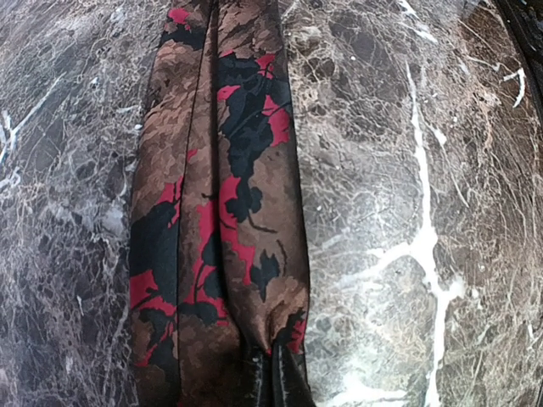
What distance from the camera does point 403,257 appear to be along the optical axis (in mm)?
111

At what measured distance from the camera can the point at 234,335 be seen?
0.323 feet

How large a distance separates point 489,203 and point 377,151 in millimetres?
69

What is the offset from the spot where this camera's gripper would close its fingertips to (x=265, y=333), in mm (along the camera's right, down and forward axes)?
(-2, -10, 1)

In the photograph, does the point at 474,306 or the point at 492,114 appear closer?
the point at 474,306

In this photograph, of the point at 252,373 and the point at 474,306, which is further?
the point at 474,306

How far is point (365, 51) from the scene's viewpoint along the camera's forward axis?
13.6cm

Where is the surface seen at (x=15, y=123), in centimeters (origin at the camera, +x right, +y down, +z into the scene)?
(-14.2, -4.6, 11.9)

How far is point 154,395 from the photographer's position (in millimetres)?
91

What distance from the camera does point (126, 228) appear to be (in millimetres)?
109

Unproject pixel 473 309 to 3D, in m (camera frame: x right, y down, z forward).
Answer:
(0.098, 0.049, 0.106)

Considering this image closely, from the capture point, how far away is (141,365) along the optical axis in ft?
0.304

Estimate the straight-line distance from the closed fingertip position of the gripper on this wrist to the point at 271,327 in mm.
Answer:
12

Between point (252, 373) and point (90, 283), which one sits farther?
point (90, 283)

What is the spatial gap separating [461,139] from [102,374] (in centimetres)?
20.4

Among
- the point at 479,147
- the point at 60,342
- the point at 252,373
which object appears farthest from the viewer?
the point at 479,147

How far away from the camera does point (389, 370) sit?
0.099 metres

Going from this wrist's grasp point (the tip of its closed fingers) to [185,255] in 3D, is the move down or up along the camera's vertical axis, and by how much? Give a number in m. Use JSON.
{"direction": "up", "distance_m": 0.035}

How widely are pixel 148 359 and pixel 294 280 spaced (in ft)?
0.208

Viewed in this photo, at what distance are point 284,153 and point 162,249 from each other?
59 millimetres

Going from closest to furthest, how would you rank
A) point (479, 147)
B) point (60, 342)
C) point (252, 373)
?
point (252, 373), point (60, 342), point (479, 147)

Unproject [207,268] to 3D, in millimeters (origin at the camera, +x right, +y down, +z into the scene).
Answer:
(-21, 23, 103)

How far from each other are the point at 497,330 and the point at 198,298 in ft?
0.471

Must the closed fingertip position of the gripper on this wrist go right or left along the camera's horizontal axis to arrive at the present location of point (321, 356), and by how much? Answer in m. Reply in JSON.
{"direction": "right", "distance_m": 0.020}

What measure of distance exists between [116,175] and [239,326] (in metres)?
0.080

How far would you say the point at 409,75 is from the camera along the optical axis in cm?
13.4

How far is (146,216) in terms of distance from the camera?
4.08 inches
